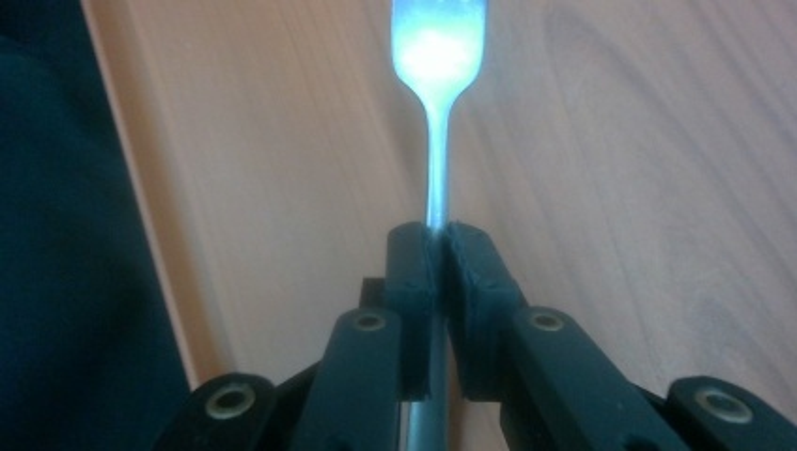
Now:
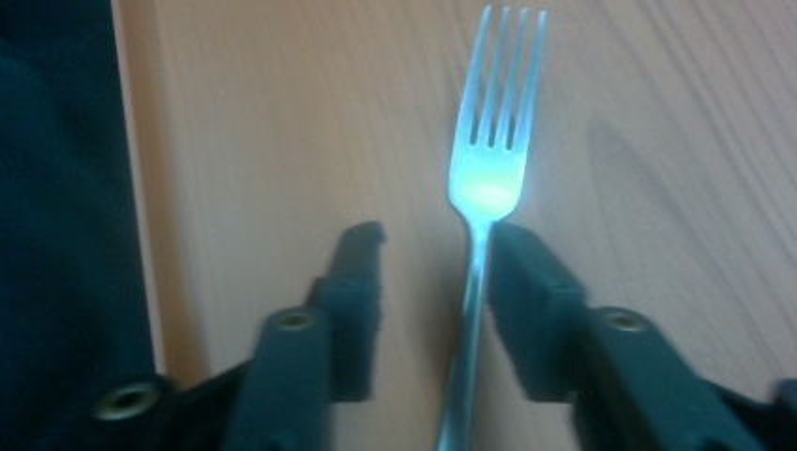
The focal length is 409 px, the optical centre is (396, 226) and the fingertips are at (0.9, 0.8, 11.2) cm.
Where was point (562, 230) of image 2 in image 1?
[523, 123]
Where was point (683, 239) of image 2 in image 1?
[652, 114]
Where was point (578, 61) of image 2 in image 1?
out of view
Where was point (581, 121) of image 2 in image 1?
[537, 8]
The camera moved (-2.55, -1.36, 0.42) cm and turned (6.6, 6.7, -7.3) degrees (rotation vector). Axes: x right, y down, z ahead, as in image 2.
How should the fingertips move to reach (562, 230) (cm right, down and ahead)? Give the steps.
In image 1: (523, 123)
Lens distortion: small
Corrected for the turn = (523, 123) rotated by (-6.6, -6.7, 7.3) degrees = (479, 187)
Disparity in x = 479 - 562 = -83 px
Pixels from centre = 479 - 396 = 83 px
Depth = (focal length * move right - pixels from centre * move ahead) / disparity = (409 * (-2.55) - 83 * 0.42) / (-83) = (-1042.95 - 34.86) / (-83) = -1077.81 / (-83) = 13.0 cm
Right of the camera = (x - centre x) * depth / focal length = (562 - 396) * 13.0 / 409 = 5.3 cm
Down from the camera = (y - centre y) * depth / focal length = (230 - 226) * 13.0 / 409 = 0.1 cm
From the fingertips = (right, down, depth) - fingertips = (5.3, 0.1, 13.0) - (0.9, 0.8, 11.2) = (4.4, -0.7, 1.8) cm
Between the fingers? no
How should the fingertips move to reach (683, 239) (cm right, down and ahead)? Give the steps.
In image 1: (652, 114)
Lens distortion: small
Corrected for the turn = (652, 114) rotated by (-6.6, -6.7, 7.3) degrees = (594, 196)
Disparity in x = 594 - 683 = -89 px
Pixels from centre = 594 - 396 = 198 px
Depth = (focal length * move right - pixels from centre * move ahead) / disparity = (409 * (-2.55) - 198 * 0.42) / (-89) = (-1042.95 - 83.16) / (-89) = -1126.11 / (-89) = 12.7 cm
Right of the camera = (x - centre x) * depth / focal length = (683 - 396) * 12.7 / 409 = 8.9 cm
Down from the camera = (y - centre y) * depth / focal length = (239 - 226) * 12.7 / 409 = 0.4 cm
From the fingertips = (right, down, depth) - fingertips = (8.9, 0.4, 12.7) - (0.9, 0.8, 11.2) = (8.0, -0.4, 1.5) cm
Between the fingers? no
